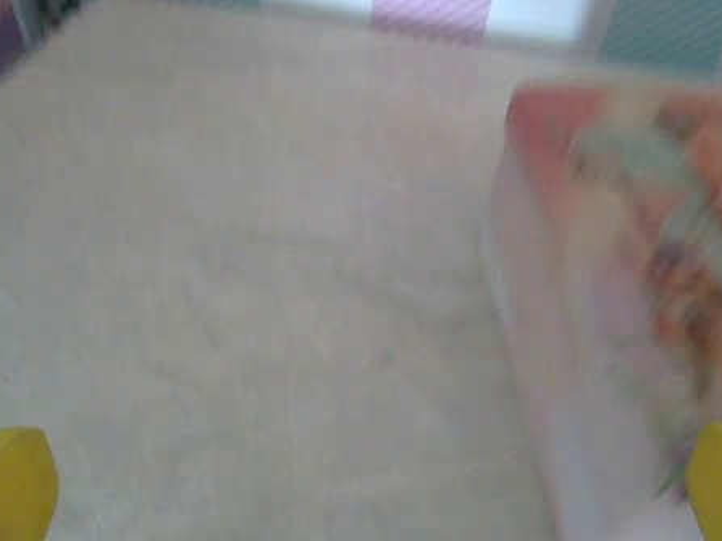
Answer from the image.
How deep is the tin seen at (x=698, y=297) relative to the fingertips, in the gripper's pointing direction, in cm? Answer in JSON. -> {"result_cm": 8.6}
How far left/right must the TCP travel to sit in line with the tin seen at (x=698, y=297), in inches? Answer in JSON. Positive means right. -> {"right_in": 3.8}
